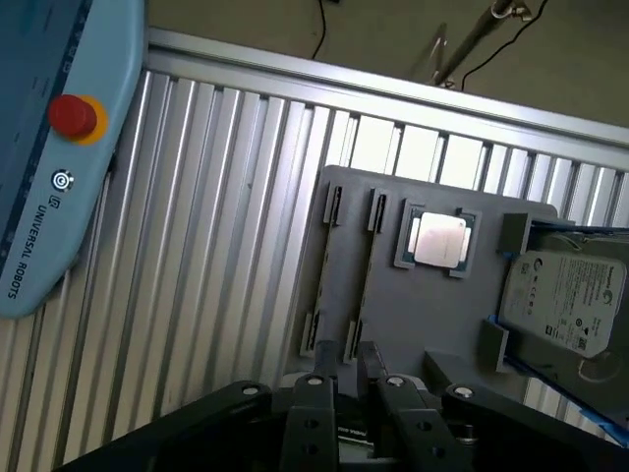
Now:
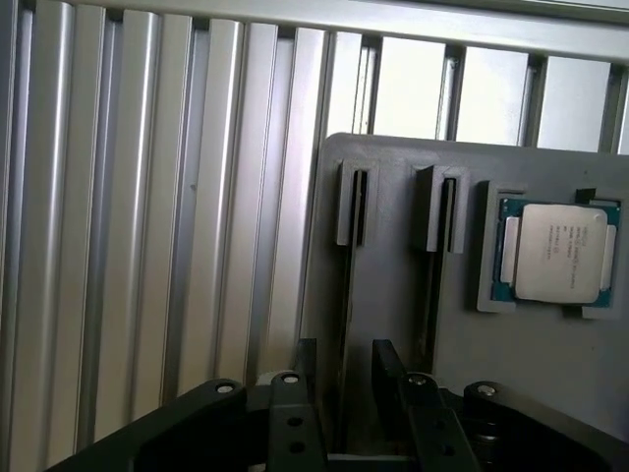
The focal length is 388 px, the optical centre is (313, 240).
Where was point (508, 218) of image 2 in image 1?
[414, 219]
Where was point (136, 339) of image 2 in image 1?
[209, 265]
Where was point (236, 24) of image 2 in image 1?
[282, 101]
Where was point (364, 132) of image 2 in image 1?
[346, 165]
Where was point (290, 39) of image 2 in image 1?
[310, 112]
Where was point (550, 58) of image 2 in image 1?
[450, 135]
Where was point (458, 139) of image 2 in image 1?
[396, 174]
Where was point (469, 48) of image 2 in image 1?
[406, 126]
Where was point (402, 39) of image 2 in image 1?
[371, 117]
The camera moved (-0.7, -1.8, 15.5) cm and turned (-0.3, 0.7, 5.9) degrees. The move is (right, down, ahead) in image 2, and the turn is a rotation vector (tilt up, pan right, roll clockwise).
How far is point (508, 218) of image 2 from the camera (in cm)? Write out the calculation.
Same point in image 1: (414, 219)
Lens distortion: small
With the camera's turn undone = (414, 219) rotated by (0.3, -0.7, -5.9) degrees = (406, 207)
Shift in x = 406 - 508 = -102 px
Pixels from centre = 406 - 313 = 93 px
Depth = (focal length * move right - pixels from centre * move ahead) / shift = (388 * (-0.7) - 93 * 15.5) / (-102) = (-271.6 - 1441.5) / (-102) = -1713.1 / (-102) = 16.8 cm
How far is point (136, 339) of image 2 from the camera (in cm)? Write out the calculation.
Same point in image 1: (209, 265)
Lens distortion: small
With the camera's turn undone = (209, 265) rotated by (0.3, -0.7, -5.9) degrees = (207, 274)
Shift in x = 207 - 136 = 71 px
Pixels from centre = 207 - 313 = -106 px
Depth = (focal length * move right - pixels from centre * move ahead) / shift = (388 * (-0.7) - (-106) * 15.5) / 71 = (-271.6 - (-1643)) / 71 = 1371.4 / 71 = 19.3 cm
